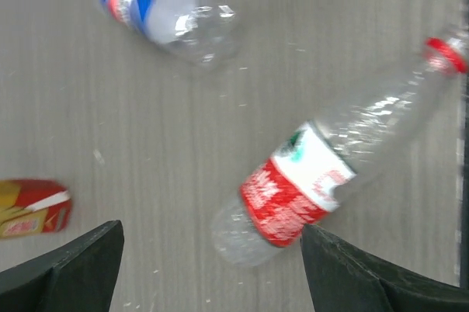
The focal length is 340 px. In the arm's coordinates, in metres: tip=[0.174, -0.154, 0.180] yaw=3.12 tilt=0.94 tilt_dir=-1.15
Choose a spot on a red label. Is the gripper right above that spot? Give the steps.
Red label: pixel (281, 209)
Spot straight below the gripper: (287, 205)
Error right in the image ≈ -0.005 m
Error up in the image ≈ -0.003 m
Image right, in the arm's axes = (cos(yaw), sin(yaw)) = (cos(3.12), sin(3.12)) = (-1.000, 0.022)
Image up, in the arm's axes = (-sin(yaw), cos(yaw)) = (-0.022, -1.000)
Move = error right × image right + error up × image up = -0.005 × (-1.000, 0.022) + (-0.003) × (-0.022, -1.000) = (0.005, 0.003) m
Goal = tip + move = (0.174, -0.154) + (0.005, 0.003) = (0.179, -0.151) m
Distance to move = √(0.005² + 0.003²) = 0.006 m
Lined up (within 0.02 m)? 0.006 < 0.02, so yes
